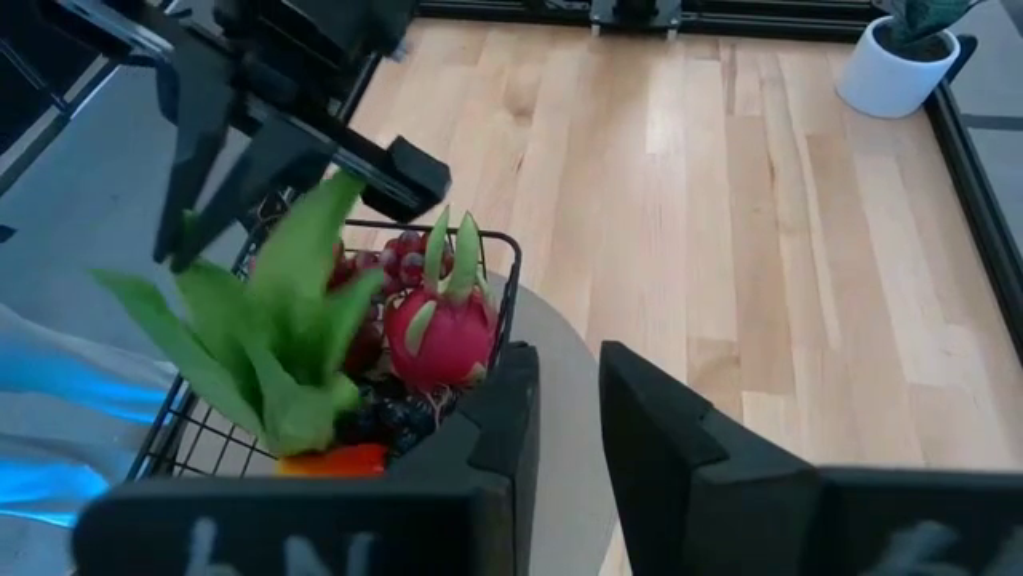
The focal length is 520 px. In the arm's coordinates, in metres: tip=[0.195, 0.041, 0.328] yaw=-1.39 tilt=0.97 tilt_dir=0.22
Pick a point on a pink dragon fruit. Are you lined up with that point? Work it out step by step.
Pink dragon fruit: pixel (440, 335)
Where the gripper would land if lowered straight down: (546, 567)
Error right in the picture: about -0.075 m
Error up in the picture: about 0.140 m
Picture right, in the arm's axes = (cos(yaw), sin(yaw)) = (cos(-1.39), sin(-1.39)) = (0.180, -0.984)
Picture up, in the arm's axes = (-sin(yaw), cos(yaw)) = (0.984, 0.180)
Move = error right * picture right + error up * picture up = -0.075 * (0.180, -0.984) + 0.140 * (0.984, 0.180) = (0.124, 0.099) m
Goal = tip + move = (0.195, 0.041) + (0.124, 0.099) = (0.319, 0.140) m
Distance to move = sqrt(0.124^2 + 0.099^2) = 0.159 m
Lined up (within 0.02 m)? 0.159 >= 0.02, so no
